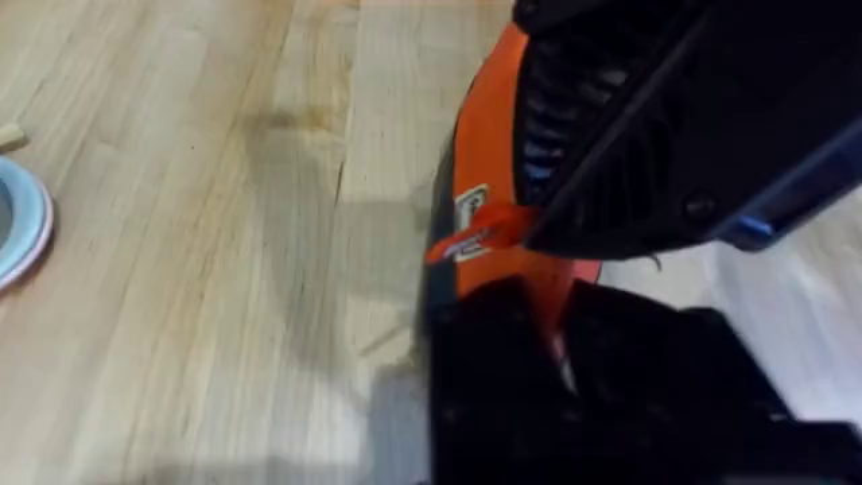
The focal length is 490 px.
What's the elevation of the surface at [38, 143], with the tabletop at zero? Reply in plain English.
It's 0.0 cm up.

